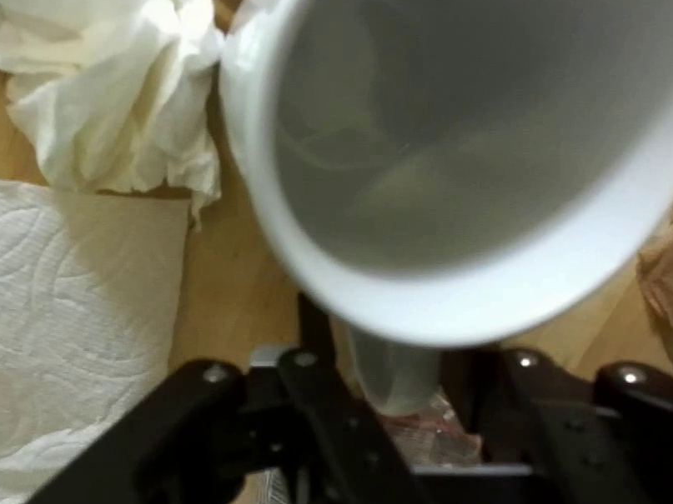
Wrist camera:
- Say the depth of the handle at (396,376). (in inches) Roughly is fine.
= 6
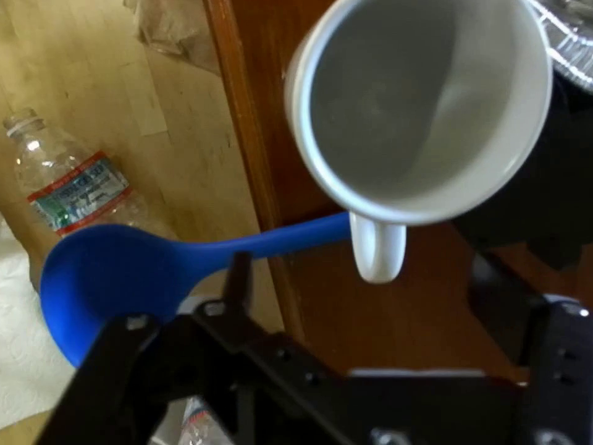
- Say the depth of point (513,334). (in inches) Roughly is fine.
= 5
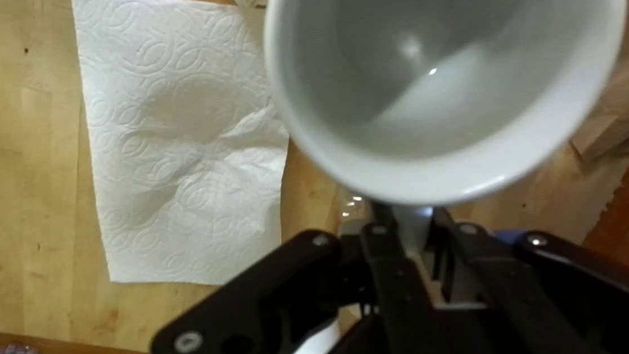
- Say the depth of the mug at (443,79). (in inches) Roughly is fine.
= 7
